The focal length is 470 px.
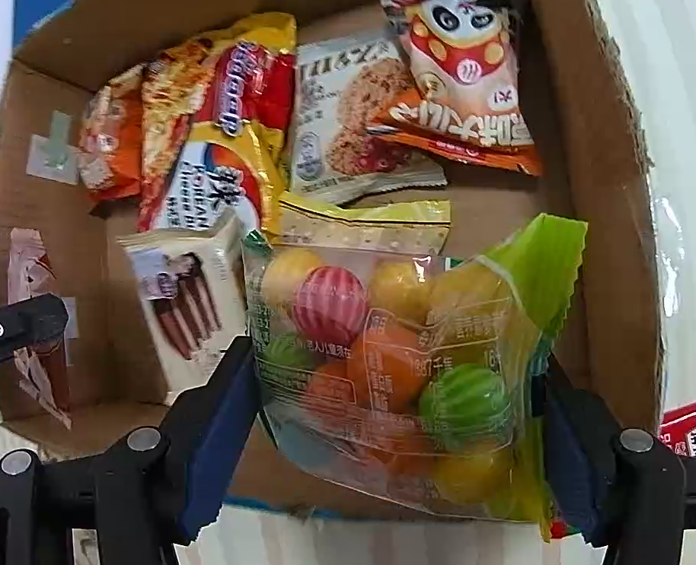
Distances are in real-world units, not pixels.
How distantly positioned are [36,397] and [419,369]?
0.283m

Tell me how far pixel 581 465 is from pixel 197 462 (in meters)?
0.068

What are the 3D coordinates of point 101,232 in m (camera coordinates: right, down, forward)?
(-0.192, -0.033, 0.328)

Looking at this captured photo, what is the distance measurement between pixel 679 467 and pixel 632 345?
76 millimetres

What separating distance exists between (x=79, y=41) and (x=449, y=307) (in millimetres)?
302

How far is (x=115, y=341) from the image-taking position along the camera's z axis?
329 millimetres

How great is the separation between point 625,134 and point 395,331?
0.082m

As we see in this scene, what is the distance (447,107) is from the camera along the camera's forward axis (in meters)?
0.193

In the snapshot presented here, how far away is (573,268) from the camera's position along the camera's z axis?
8.9 centimetres

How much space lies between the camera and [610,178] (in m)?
0.132

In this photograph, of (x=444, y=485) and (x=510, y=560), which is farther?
(x=510, y=560)

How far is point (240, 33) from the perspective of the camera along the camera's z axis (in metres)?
0.249

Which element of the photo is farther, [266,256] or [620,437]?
[266,256]

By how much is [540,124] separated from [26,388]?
0.348 m

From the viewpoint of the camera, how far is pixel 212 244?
22.9 centimetres

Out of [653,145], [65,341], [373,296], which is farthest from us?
[65,341]

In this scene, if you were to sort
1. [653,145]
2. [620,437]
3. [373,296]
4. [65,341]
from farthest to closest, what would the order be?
[65,341], [653,145], [373,296], [620,437]

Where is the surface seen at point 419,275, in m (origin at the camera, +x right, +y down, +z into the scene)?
(0.015, -0.001, 0.099)

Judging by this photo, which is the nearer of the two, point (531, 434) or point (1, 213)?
point (531, 434)

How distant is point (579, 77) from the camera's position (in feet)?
0.457

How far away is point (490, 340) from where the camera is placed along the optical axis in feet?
0.302

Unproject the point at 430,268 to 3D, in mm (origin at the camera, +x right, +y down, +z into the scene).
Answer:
(18, -3, 99)

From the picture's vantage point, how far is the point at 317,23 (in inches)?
10.21
